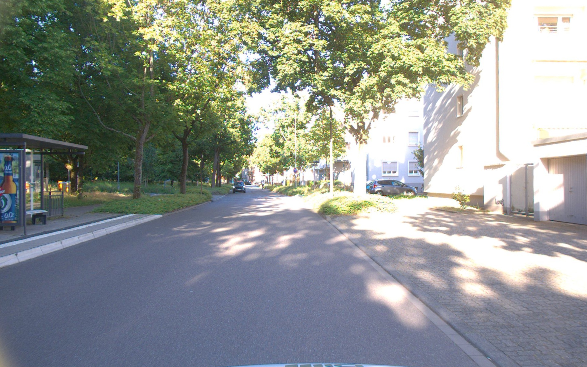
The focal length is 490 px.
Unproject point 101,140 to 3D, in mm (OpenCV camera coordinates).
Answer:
(-11181, -2146, 27980)

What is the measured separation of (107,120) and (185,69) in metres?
6.67

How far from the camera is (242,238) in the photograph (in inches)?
497

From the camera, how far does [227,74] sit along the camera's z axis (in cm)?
2919

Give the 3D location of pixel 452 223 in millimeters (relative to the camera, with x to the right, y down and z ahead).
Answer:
(4787, 1280, 15337)

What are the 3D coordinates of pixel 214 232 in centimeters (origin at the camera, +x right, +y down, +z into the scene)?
(-238, 140, 1398)

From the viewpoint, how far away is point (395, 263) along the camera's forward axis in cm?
897

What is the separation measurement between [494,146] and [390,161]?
30.0 metres

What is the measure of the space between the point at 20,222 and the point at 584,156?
50.6ft

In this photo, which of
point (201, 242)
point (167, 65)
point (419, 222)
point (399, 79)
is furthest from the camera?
point (167, 65)

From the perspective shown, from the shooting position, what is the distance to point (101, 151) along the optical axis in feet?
91.0

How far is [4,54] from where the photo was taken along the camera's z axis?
16196 millimetres

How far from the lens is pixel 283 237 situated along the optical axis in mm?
12898

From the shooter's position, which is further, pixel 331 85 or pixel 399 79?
pixel 331 85

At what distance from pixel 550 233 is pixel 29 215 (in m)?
14.8

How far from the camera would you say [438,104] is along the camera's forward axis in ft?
102

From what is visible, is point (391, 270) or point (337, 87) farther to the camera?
point (337, 87)

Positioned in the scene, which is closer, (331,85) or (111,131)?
(331,85)

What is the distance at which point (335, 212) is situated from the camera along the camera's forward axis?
20.1 m

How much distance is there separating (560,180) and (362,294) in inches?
447

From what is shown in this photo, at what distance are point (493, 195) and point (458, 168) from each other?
712 cm

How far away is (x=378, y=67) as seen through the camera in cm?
2009

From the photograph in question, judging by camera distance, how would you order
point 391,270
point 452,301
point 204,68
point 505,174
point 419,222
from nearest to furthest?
point 452,301
point 391,270
point 419,222
point 505,174
point 204,68
